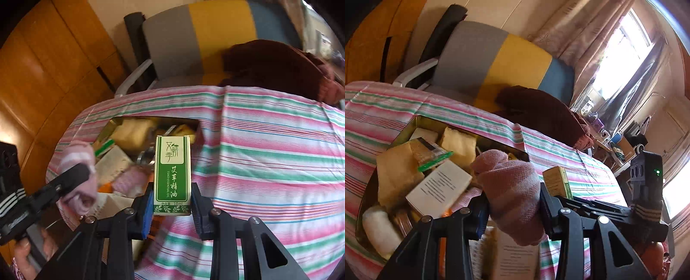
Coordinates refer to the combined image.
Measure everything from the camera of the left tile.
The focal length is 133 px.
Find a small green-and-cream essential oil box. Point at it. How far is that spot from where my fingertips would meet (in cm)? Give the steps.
Where the fingertips would meet: pixel (172, 187), depth: about 12.9 cm
Small green-and-cream essential oil box: pixel (172, 174), depth: about 10.6 cm
Forward = object depth - fingertip depth = 10.6 - 12.9 = -2.3 cm
Right of the fingertips: about 0.0 cm
Down from the fingertips: about -1.7 cm
Straight-line distance = sqrt(forward^2 + right^2 + down^2) = sqrt((-2.3)^2 + 0.0^2 + (-1.7)^2) = 2.9 cm
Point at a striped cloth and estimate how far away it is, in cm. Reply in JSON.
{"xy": [269, 151], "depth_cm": 20.6}
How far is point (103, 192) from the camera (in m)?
0.202
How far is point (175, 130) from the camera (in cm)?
25.0
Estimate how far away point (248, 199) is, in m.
0.177
